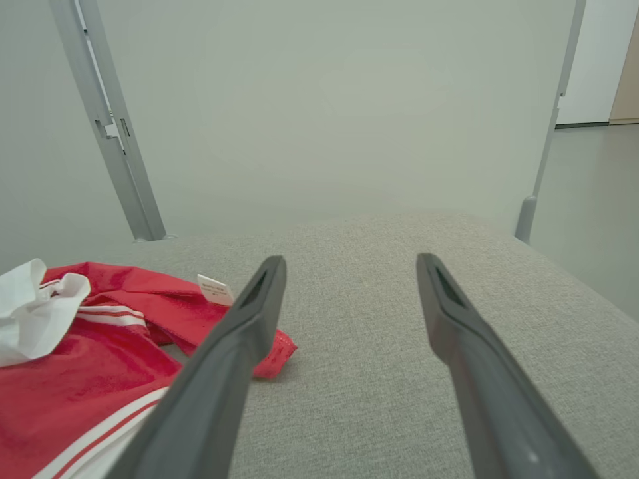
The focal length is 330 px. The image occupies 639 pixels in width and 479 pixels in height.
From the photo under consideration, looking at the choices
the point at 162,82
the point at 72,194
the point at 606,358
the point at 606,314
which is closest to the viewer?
the point at 606,358

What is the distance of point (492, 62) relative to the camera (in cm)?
71.2

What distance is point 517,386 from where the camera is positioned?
0.063 m

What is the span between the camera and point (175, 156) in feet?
2.376

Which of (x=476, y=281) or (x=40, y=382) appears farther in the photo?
(x=476, y=281)

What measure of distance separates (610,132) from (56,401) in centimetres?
398.4

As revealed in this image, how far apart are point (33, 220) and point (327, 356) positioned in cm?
81.0

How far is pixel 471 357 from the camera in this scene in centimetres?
7.2

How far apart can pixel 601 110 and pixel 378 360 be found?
12.628 feet

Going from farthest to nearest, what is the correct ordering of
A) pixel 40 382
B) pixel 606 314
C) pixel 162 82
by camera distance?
pixel 162 82 > pixel 606 314 > pixel 40 382

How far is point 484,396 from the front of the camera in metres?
0.065

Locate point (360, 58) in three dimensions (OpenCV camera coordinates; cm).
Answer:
(8.6, -37.8, 68.0)

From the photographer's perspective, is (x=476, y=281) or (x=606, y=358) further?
(x=476, y=281)

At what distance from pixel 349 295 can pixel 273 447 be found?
0.506ft

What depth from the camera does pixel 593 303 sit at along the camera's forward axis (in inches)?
12.22

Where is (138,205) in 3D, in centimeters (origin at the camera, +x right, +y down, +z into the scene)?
(-40.7, -7.7, 76.2)

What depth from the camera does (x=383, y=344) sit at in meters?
0.274

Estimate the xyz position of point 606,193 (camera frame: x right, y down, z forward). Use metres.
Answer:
(1.564, -0.252, 1.673)

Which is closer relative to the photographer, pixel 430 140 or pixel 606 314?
pixel 606 314

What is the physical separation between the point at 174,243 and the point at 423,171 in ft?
1.974

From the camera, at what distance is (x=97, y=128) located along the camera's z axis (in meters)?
0.680

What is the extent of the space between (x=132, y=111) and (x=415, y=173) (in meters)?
0.635

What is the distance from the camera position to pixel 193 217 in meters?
0.791
